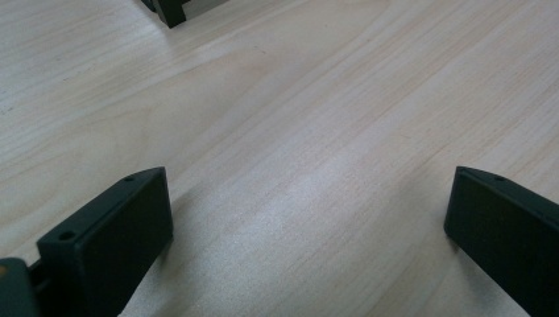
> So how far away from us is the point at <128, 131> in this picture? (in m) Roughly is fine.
0.13 m.
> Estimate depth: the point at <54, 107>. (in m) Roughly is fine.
Looks like 0.14 m.
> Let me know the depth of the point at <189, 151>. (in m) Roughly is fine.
0.12 m or so.
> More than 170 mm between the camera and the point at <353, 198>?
no
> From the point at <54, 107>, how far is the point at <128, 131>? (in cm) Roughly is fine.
approx 4 cm
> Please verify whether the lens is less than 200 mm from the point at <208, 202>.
yes
